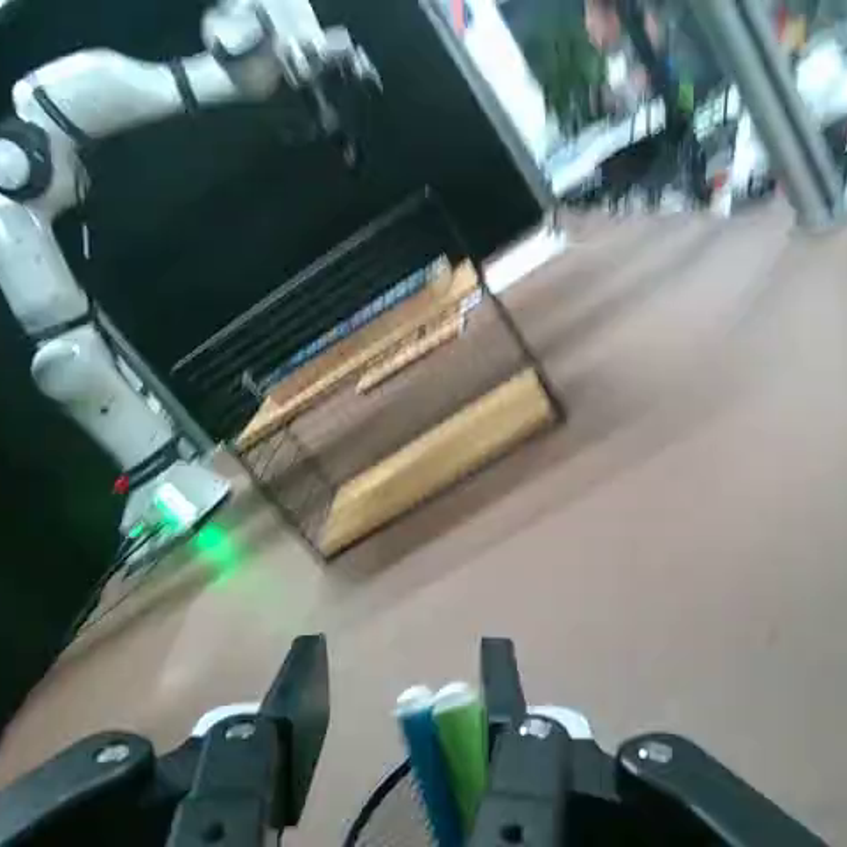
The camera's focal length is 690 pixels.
I need to move sideways to line up with the pen holder at <390, 819>, and the move is 1.9cm left.
The left/right gap between the gripper fingers and the green marker at <457, 706> measures 1.4cm right.
The blue marker at <413, 704> sits 8.9cm from the gripper's fingertips.
The remaining forward travel before the fingers are even with the green marker at <457, 706> is 6.4cm.
For the fingertips to be even with the pen holder at <390, 819>, the arm must advance 18.6cm.
In the tool frame, the up-or-down offset from the tool line to the pen holder at <390, 819> is 17.8cm down.
